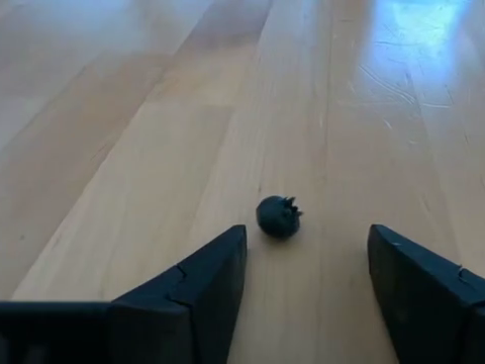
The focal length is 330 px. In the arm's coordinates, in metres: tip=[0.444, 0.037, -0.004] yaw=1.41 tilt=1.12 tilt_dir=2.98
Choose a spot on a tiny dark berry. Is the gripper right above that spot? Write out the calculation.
Tiny dark berry: pixel (279, 216)
Spot straight below the gripper: (309, 243)
Gap right in the picture: about -0.010 m
Gap up in the picture: about 0.004 m
Picture right, in the arm's axes = (cos(yaw), sin(yaw)) = (cos(1.41), sin(1.41)) = (0.160, 0.987)
Picture up, in the arm's axes = (-sin(yaw), cos(yaw)) = (-0.987, 0.160)
Move = gap right * picture right + gap up * picture up = -0.010 * (0.160, 0.987) + 0.004 * (-0.987, 0.160) = (-0.006, -0.009) m
Goal = tip + move = (0.444, 0.037) + (-0.006, -0.009) = (0.438, 0.028) m
Distance to move = sqrt((-0.006)^2 + (-0.009)^2) = 0.011 m
Lined up (within 0.02 m)? 0.011 < 0.02, so yes
